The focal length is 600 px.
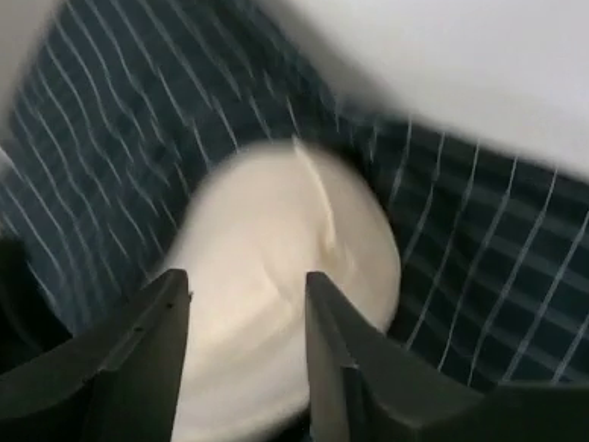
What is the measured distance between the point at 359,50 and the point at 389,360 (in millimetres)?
319

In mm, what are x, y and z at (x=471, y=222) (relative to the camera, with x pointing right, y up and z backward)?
(79, -1, -270)

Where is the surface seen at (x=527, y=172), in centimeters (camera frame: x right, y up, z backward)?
(10.1, 2.1, -26.2)

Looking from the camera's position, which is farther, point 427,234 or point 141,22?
point 141,22

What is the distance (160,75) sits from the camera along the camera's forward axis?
1.359ft

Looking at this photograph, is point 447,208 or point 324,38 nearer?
point 447,208

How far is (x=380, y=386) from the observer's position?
0.259ft

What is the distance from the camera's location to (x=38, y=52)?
0.53m

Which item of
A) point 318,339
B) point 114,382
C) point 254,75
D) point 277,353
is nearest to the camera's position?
point 114,382

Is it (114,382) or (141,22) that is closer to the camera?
(114,382)

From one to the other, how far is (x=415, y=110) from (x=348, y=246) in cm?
13.3

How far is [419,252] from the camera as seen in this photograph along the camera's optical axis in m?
0.26

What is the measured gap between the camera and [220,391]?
0.26 metres

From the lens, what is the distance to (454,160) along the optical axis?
278mm

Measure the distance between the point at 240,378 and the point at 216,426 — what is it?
2.7 cm

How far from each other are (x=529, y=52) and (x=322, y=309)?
0.24m

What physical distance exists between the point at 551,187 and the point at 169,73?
0.868 feet

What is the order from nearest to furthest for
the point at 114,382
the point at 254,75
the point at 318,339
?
the point at 114,382
the point at 318,339
the point at 254,75

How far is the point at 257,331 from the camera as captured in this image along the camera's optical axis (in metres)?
0.24

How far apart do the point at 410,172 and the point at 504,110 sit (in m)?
0.07

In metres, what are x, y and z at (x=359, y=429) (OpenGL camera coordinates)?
(0.007, -0.022, -0.065)

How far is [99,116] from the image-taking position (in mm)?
454

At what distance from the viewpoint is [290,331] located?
0.800 feet
